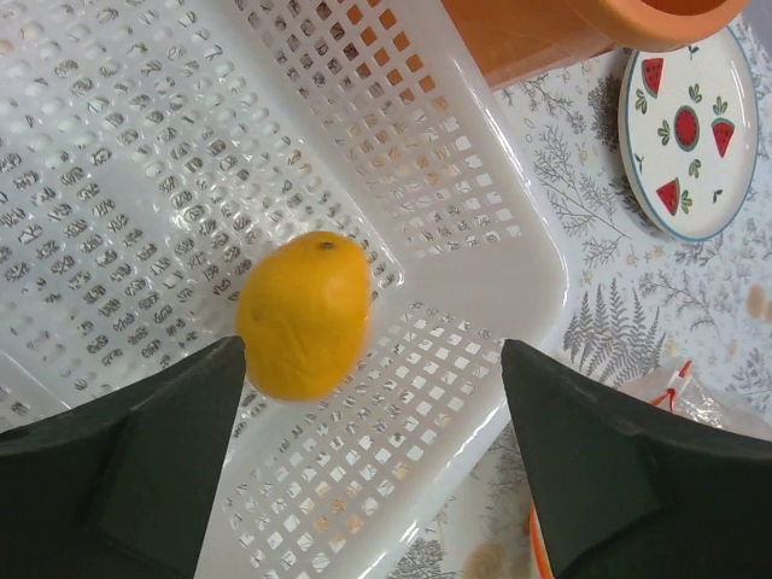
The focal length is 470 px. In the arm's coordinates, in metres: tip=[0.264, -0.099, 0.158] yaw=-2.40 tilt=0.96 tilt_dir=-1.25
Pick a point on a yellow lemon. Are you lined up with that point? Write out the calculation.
Yellow lemon: pixel (304, 302)
Going straight down, the gripper lands at: (306, 332)
Gap right in the picture ≈ -0.001 m
Gap up in the picture ≈ 0.013 m
Picture right, in the arm's axes = (cos(yaw), sin(yaw)) = (cos(-2.40), sin(-2.40)) = (-0.737, -0.675)
Picture up, in the arm's axes = (-sin(yaw), cos(yaw)) = (0.675, -0.737)
Move = gap right * picture right + gap up * picture up = -0.001 * (-0.737, -0.675) + 0.013 * (0.675, -0.737) = (0.010, -0.009) m
Goal = tip + move = (0.264, -0.099) + (0.010, -0.009) = (0.274, -0.108) m
Length of the move = sqrt(0.010^2 + (-0.009)^2) = 0.013 m
Lined up (within 0.02 m)? 0.013 < 0.02, so yes
